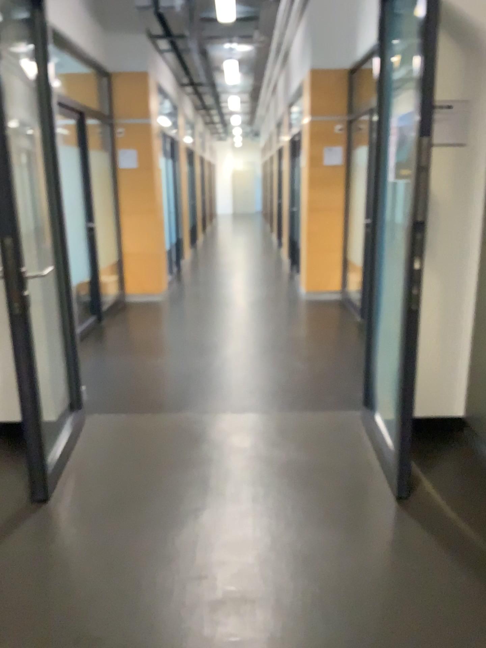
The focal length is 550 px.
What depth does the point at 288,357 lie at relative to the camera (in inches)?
178

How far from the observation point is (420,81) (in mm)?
2090

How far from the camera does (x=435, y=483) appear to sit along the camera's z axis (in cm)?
264

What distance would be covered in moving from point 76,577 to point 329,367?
8.70 feet

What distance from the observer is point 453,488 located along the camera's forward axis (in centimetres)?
260

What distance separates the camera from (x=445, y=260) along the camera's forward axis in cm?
294

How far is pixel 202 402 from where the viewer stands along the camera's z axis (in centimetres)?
364

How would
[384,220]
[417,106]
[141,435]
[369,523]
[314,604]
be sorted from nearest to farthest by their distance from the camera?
[314,604], [417,106], [369,523], [384,220], [141,435]

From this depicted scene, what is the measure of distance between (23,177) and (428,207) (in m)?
1.68

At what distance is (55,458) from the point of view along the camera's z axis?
2.78 m

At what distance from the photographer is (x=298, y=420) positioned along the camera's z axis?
3361 mm

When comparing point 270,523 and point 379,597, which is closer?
point 379,597

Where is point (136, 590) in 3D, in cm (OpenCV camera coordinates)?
(-39, 97, 198)

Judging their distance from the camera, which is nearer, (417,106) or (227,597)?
(227,597)

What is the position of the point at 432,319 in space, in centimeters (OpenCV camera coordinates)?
(106, -2, 308)

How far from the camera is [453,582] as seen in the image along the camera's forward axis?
200 centimetres

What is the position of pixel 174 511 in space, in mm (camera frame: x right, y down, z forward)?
(-309, 842, 2443)

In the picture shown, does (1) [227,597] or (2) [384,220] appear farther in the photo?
(2) [384,220]

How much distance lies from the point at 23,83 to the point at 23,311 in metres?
0.91

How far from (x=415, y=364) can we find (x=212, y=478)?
112cm

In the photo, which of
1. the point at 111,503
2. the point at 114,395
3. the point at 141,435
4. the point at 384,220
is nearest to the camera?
the point at 111,503

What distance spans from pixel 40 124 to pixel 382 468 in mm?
2300

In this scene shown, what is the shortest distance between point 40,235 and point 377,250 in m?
1.73
